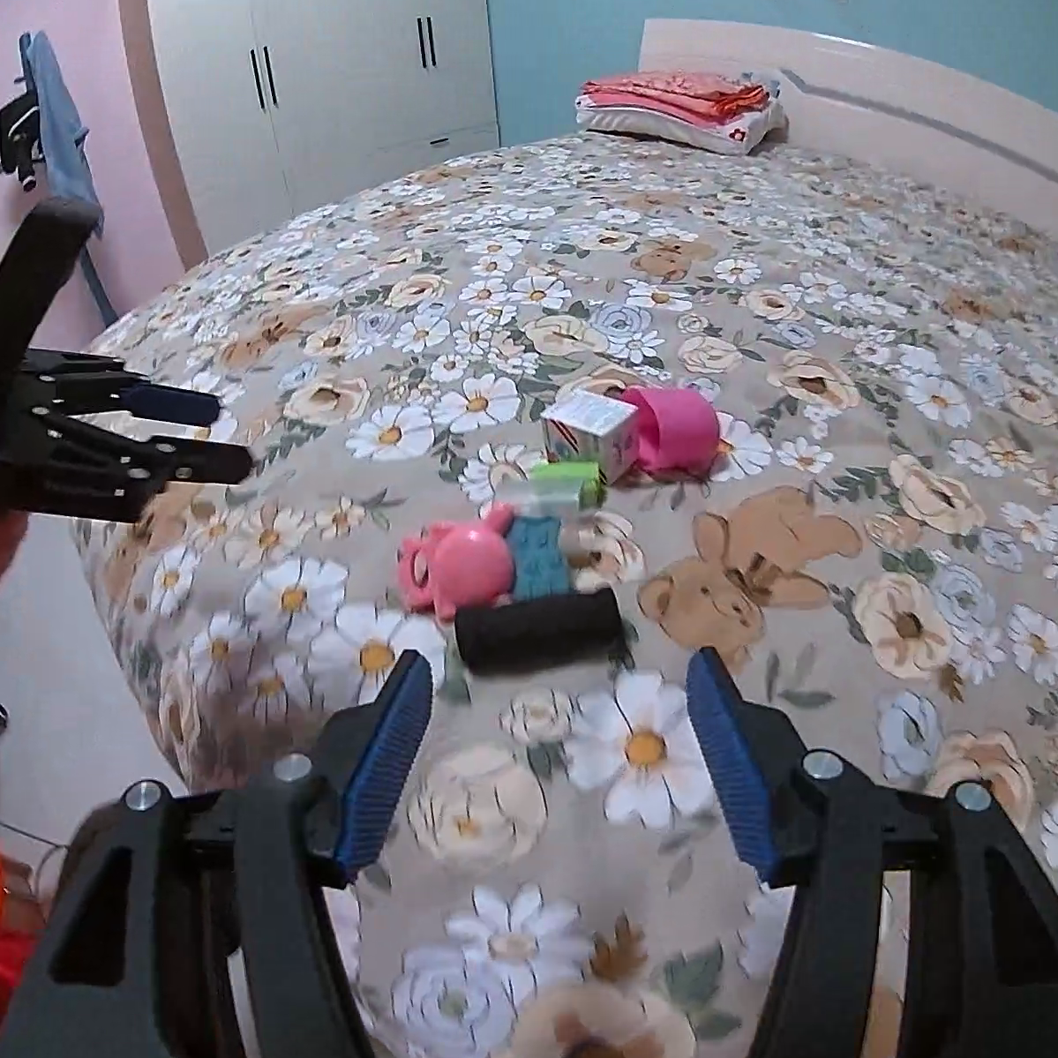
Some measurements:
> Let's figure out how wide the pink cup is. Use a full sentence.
A gripper closing on the pink cup needs an opening of about 60 mm.
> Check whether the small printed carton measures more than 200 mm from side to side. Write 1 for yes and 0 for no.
0
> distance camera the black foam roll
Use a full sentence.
The camera sees the black foam roll at a depth of 272 mm.
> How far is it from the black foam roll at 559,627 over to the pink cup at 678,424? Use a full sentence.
The straight-line distance between the black foam roll at 559,627 and the pink cup at 678,424 is 174 mm.
